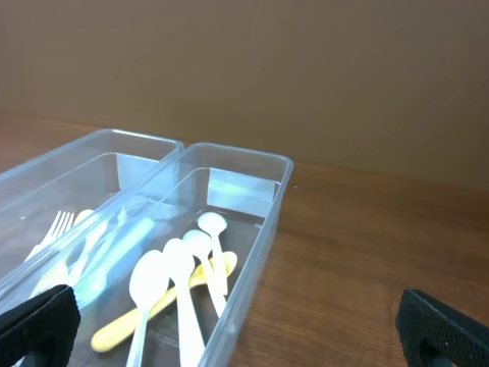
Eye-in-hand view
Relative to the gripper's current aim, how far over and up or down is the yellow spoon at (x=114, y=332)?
4.0 in to the left and 6.1 in down, roughly.

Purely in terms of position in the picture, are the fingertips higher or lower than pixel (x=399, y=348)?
In the picture, the fingertips appear higher than pixel (x=399, y=348).

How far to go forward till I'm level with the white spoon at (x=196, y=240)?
About 10.0 in, forward only.

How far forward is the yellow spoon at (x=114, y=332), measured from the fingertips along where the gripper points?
4.9 in along the approach axis.

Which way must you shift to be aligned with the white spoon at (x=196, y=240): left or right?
That's left.

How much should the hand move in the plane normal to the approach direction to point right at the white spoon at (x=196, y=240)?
In the end effector's frame, pointing the fingers straight at the white spoon at (x=196, y=240) calls for a shift of 2.0 in to the left and 6.0 in down.

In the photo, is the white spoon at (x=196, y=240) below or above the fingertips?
The white spoon at (x=196, y=240) appears above the fingertips in the photo.

